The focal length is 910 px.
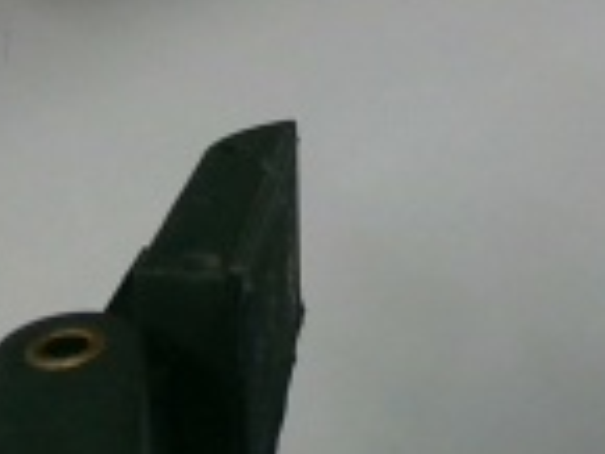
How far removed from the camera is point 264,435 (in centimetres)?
8.4

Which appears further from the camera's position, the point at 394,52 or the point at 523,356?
the point at 394,52

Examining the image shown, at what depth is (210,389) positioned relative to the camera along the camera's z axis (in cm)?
7.7

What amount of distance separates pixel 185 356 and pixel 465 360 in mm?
95

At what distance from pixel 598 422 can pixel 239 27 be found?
131 millimetres

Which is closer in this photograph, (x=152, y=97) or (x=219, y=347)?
(x=219, y=347)

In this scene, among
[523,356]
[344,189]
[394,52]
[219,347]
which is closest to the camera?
[219,347]

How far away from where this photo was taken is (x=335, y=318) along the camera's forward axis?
0.173 m

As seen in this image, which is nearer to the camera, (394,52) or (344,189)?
(344,189)

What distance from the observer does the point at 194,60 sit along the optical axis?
0.223 meters

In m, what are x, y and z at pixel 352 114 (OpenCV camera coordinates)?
(0.012, -0.025, 0.202)

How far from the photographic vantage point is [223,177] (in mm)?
90

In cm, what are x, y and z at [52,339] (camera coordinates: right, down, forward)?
(-1.9, 0.9, 7.4)

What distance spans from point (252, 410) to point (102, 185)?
5.32 inches

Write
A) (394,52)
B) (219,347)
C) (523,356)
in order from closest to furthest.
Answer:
(219,347) → (523,356) → (394,52)

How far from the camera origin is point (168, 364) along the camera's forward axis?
0.251 ft

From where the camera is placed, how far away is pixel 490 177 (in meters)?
0.184

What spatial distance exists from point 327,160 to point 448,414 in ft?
0.208

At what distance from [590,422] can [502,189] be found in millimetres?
51

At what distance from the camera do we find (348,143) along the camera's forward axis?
197mm

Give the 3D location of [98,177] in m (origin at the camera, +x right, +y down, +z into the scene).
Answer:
(-0.045, -0.012, 0.208)

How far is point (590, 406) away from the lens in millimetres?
152

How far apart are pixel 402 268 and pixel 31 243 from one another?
0.080 metres
